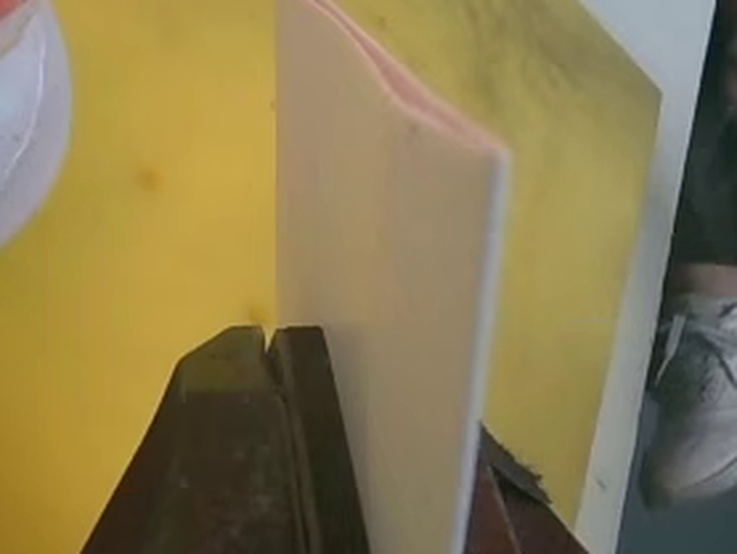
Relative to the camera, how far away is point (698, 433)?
902mm

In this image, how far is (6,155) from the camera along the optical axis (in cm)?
15.6

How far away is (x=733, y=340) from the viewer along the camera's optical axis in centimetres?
92.0

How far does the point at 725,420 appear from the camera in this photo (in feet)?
2.956

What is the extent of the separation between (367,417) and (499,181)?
2.1cm

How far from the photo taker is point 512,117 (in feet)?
1.109

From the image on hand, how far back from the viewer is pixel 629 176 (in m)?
0.379

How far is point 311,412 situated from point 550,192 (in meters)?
0.270

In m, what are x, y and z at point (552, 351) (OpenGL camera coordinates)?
(0.049, -0.020, -0.292)

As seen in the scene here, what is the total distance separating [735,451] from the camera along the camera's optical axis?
891mm

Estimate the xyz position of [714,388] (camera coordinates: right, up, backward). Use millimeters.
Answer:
(282, -93, -911)

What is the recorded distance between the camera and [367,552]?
0.064 meters

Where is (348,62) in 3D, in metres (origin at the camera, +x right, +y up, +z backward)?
(-0.002, 0.017, -0.082)

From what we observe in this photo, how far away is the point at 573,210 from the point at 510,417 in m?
0.098

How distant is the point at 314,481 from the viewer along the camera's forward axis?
67 millimetres
